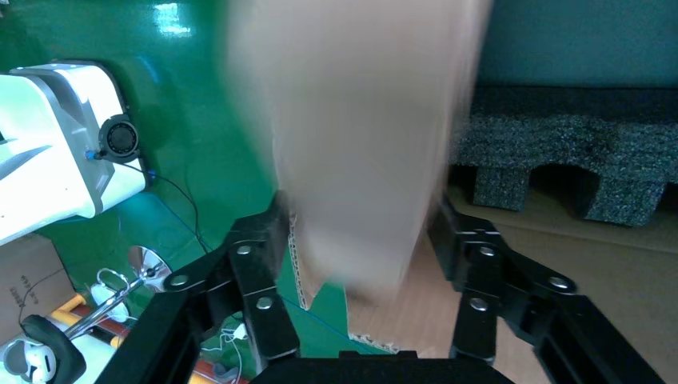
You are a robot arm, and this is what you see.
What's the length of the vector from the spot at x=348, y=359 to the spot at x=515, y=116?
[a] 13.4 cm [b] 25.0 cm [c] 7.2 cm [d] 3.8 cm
[b] 25.0 cm
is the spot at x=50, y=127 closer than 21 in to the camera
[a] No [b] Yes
[a] No
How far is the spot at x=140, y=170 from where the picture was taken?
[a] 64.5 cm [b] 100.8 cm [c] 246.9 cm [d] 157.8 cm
[d] 157.8 cm
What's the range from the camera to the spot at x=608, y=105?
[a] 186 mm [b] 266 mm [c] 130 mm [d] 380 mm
[b] 266 mm
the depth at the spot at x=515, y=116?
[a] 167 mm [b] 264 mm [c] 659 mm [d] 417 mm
[b] 264 mm
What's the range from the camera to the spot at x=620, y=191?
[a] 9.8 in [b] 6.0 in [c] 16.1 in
[a] 9.8 in
